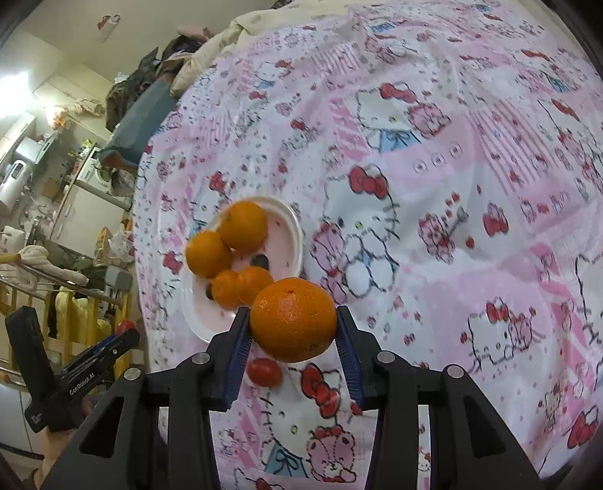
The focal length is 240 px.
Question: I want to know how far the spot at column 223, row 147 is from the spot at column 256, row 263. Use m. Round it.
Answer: approximately 0.28 metres

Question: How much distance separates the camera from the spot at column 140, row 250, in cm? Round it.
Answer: approximately 45 centimetres

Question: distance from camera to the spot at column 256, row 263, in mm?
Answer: approximately 283 millimetres

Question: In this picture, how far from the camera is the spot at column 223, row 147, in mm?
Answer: approximately 432 millimetres

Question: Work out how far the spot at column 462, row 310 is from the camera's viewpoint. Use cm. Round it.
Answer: approximately 15 centimetres

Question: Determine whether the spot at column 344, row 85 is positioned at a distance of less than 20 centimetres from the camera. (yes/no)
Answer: no

